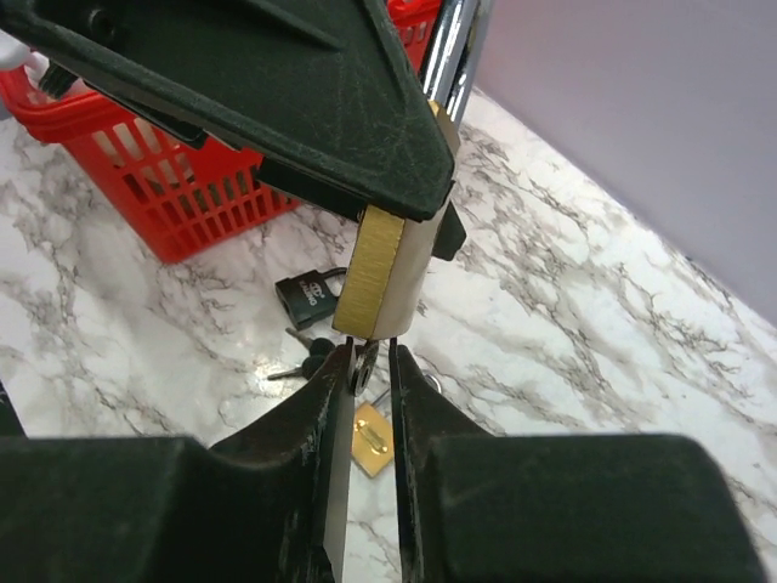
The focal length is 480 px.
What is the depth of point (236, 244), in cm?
55.2
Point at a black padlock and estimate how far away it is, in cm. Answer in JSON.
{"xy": [306, 296], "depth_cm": 49.6}
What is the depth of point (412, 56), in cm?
47.2
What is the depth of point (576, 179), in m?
0.658
